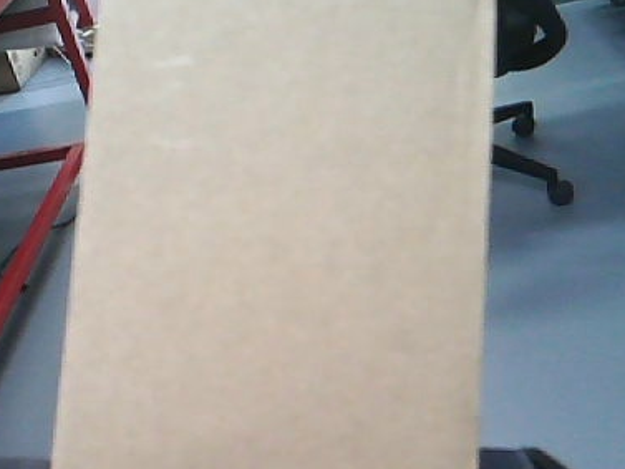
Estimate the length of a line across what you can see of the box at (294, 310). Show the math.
True size ~ 4.6 cm
Opposite edges: (70, 300), (482, 319)
Size in the image = sqrt((482 - 70)**2 + (319 - 300)**2) = 412 px
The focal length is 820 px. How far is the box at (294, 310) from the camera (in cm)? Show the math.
Distance = focal length * true size / size in the image = 820 * 4.6 / 412 = 9.2 cm
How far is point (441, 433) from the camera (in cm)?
8.7
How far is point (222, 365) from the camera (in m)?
0.089
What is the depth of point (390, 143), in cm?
9.2
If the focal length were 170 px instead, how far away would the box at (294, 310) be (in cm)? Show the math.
Distance = focal length * true size / size in the image = 170 * 4.6 / 412 = 1.9 cm
